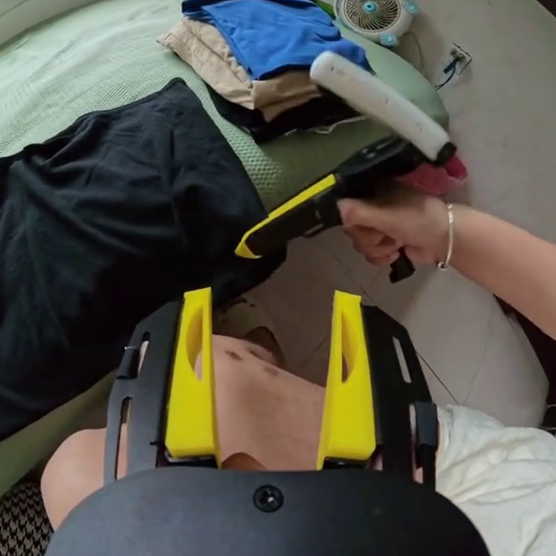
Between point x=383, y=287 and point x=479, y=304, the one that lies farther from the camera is point x=479, y=304.
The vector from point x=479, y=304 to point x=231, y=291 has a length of 1.629 m.
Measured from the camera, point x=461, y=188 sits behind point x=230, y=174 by 0.826 m.
